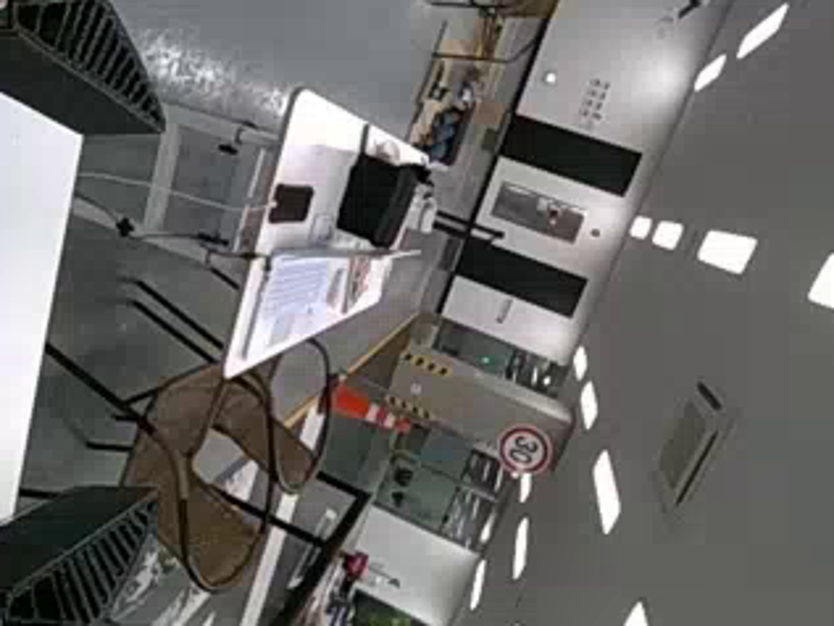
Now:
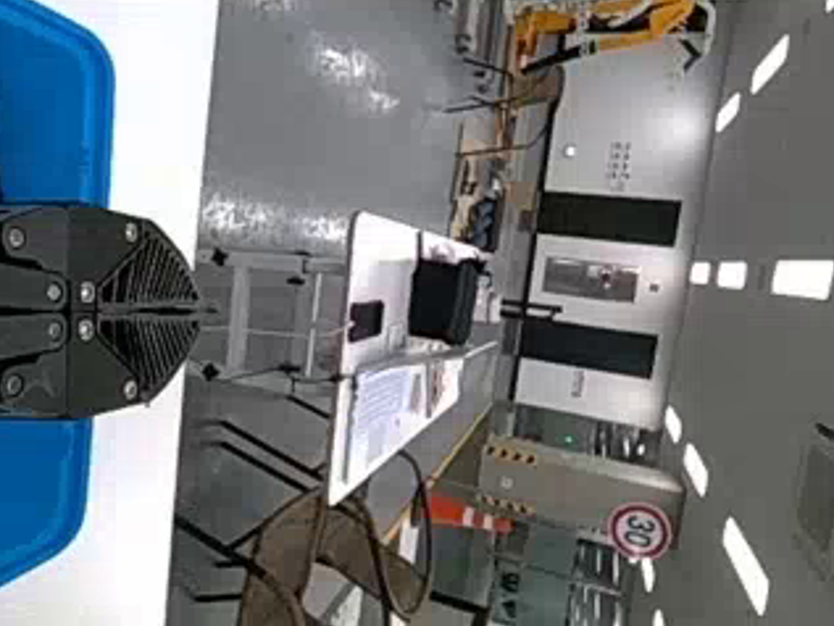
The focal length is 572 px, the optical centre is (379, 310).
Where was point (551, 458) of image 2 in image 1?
[462, 374]
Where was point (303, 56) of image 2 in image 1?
out of view
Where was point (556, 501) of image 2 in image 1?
[458, 412]
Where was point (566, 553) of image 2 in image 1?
[460, 460]
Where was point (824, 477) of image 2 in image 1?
[691, 428]
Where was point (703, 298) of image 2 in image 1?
[637, 252]
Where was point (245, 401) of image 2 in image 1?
[166, 265]
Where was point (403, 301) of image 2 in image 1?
[337, 193]
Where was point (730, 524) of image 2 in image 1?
[603, 456]
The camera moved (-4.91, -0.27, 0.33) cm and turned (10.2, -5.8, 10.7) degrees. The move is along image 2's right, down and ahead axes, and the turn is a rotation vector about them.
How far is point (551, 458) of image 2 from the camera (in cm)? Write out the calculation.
Match in image 1: (462, 374)
Lens distortion: small
Corrected for the turn = (462, 374) rotated by (-10.2, 5.8, -10.7) degrees = (547, 459)
Shift in x = 547 - 551 = -4 px, too small to triangulate
Estimated depth ~ 753.2 cm
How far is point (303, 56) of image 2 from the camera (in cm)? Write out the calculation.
Match in image 1: out of view, so can't triangulate
Estimated depth ~ 234.8 cm
